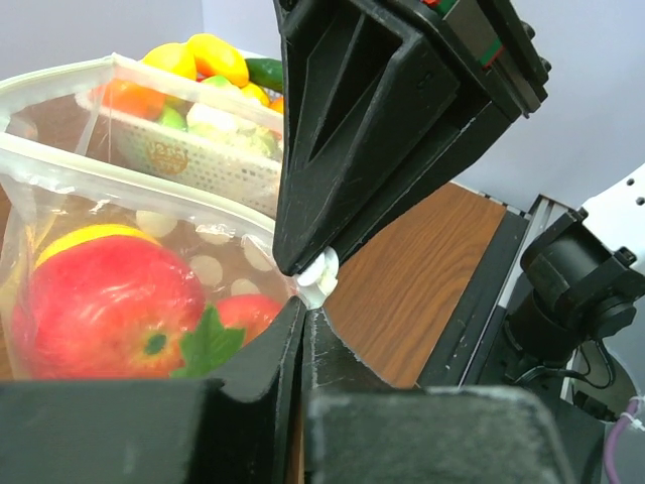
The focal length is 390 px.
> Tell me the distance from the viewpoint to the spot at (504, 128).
12.8 cm
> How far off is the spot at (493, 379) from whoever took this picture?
37.4 cm
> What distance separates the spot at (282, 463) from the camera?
6.3 cm
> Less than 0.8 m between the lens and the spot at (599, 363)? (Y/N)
Y
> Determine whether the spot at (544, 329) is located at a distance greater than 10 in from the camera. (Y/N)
Y
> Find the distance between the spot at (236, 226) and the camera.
14.2 cm
